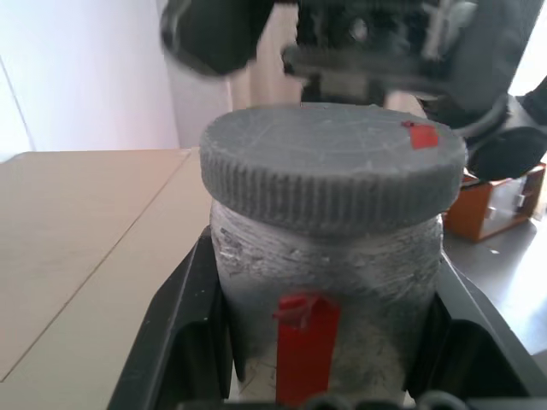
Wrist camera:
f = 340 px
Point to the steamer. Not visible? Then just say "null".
null
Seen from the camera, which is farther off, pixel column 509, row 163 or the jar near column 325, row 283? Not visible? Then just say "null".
pixel column 509, row 163
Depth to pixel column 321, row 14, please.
4.3 in
